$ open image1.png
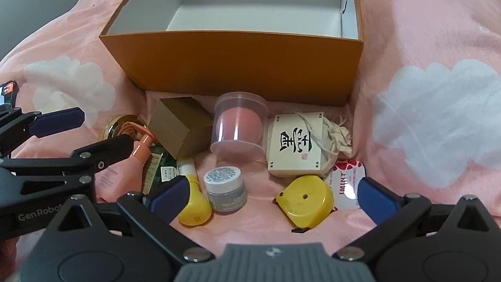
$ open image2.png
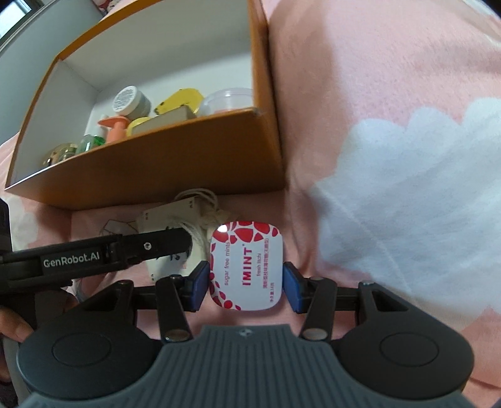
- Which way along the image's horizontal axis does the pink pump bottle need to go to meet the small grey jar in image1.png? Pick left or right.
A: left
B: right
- B
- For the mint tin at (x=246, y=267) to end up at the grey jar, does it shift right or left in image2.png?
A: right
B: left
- B
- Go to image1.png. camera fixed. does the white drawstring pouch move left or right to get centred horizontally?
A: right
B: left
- B
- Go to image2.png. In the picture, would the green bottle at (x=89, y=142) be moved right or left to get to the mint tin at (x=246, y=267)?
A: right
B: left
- A
